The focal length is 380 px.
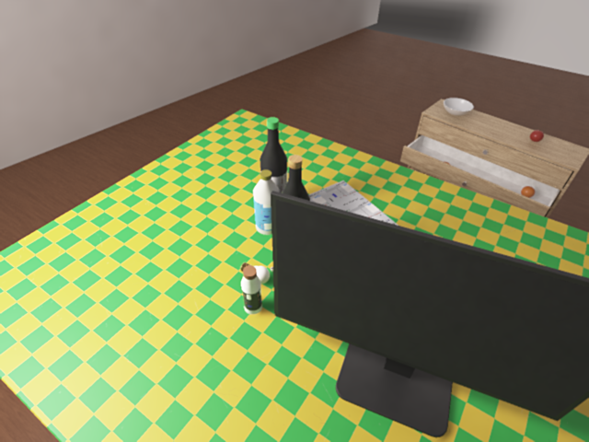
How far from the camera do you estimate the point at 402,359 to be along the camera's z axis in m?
0.73

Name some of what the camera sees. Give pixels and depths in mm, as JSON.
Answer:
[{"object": "bottle", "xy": [251, 290], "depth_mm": 830}, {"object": "monitor", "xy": [429, 315], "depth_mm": 616}]

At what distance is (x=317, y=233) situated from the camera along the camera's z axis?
0.59m

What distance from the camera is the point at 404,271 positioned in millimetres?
574

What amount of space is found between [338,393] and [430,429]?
0.18m

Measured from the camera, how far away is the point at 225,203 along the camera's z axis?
1182 mm

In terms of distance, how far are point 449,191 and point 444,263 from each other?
0.79m

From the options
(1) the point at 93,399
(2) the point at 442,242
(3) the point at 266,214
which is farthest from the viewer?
(3) the point at 266,214

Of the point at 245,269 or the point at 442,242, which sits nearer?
the point at 442,242

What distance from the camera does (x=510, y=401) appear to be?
679mm

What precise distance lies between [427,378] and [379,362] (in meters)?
0.10

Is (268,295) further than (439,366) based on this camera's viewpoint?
Yes

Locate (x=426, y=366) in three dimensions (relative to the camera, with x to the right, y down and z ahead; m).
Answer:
(0.247, 0.273, 0.711)

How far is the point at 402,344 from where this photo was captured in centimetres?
69.6

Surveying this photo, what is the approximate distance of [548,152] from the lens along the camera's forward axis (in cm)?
186.0

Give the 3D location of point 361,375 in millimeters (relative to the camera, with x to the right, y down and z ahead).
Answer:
(137, 317, 782)

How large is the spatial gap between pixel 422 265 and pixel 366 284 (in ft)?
0.35

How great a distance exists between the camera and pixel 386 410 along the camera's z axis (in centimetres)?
73.2
